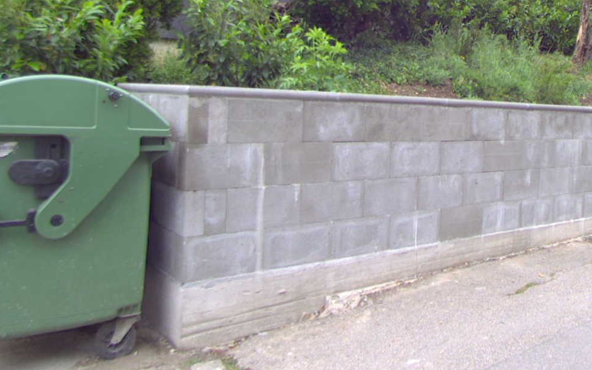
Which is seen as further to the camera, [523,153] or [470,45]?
[470,45]

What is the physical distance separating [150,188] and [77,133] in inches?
21.6

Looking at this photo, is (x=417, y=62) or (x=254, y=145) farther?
(x=417, y=62)

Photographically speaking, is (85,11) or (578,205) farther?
(578,205)

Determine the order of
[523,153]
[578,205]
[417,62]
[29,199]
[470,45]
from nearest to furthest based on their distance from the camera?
1. [29,199]
2. [523,153]
3. [578,205]
4. [417,62]
5. [470,45]

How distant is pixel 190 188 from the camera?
3493 mm

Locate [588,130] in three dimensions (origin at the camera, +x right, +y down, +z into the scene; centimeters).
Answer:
(282, -48, 546)

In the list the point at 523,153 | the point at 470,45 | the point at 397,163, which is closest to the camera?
the point at 397,163

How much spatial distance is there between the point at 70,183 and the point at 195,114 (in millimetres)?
717

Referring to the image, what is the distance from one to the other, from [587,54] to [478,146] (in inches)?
257

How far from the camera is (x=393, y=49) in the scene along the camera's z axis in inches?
289

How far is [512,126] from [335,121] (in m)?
1.79

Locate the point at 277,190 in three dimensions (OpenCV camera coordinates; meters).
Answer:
(-0.10, 0.03, 3.77)

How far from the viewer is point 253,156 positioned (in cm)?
368

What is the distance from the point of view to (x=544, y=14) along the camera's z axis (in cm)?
1042

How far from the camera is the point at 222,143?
3.55m

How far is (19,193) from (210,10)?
246cm

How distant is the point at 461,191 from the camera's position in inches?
181

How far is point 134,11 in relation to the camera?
5.04m

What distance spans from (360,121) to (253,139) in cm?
80

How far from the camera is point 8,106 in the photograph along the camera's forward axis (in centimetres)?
294

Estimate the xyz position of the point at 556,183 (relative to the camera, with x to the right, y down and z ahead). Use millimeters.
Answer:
(2388, 6, 5256)

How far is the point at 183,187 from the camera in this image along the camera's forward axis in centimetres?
354
